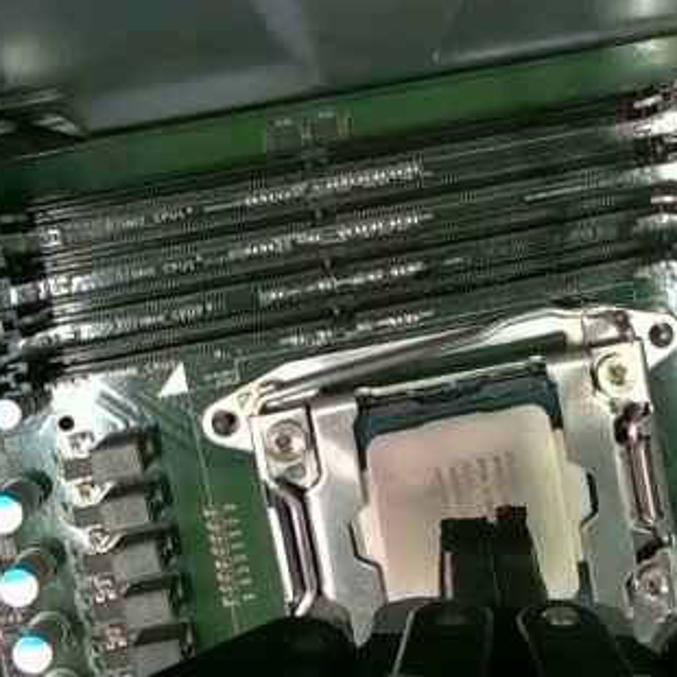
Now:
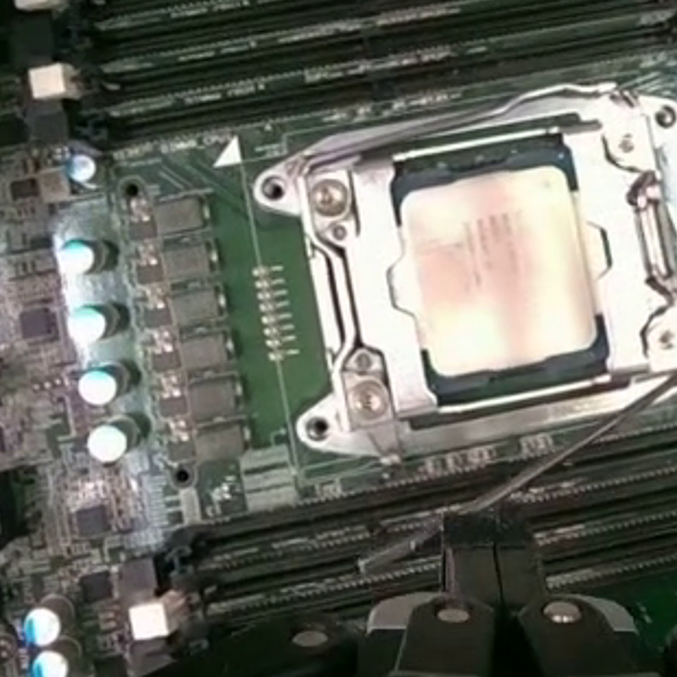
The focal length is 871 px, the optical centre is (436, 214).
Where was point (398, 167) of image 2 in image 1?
[362, 402]
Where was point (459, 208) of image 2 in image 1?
[430, 452]
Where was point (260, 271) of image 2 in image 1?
[212, 512]
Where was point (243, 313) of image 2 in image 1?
[193, 554]
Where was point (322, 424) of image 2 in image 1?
hidden
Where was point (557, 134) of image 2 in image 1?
[541, 363]
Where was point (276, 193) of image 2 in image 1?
[227, 427]
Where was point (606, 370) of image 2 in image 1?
hidden
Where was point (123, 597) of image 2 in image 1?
out of view
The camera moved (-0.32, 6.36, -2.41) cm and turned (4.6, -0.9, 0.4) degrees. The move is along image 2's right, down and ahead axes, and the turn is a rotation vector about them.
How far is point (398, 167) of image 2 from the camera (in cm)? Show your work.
Match in image 1: (362, 402)
Lens distortion: small
Corrected for the turn = (362, 402) rotated by (-4.6, 0.9, -0.4) degrees = (376, 477)
Shift in y = 477 - 167 = 310 px
Pixels from centre = 477 - 214 = 263 px
Depth = (focal length × move down - pixels from centre × move ahead) / shift = (871 × 6.36 - 263 × (-2.41)) / 310 = (5539.56 - (-633.83)) / 310 = 6173.39 / 310 = 19.9 cm
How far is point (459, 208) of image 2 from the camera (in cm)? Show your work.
Match in image 1: (430, 452)
Lens distortion: small
Corrected for the turn = (430, 452) rotated by (-4.6, 0.9, -0.4) degrees = (446, 529)
Shift in y = 529 - 208 = 321 px
Pixels from centre = 529 - 214 = 315 px
Depth = (focal length × move down - pixels from centre × move ahead) / shift = (871 × 6.36 - 315 × (-2.41)) / 321 = (5539.56 - (-759.15)) / 321 = 6298.71 / 321 = 19.6 cm
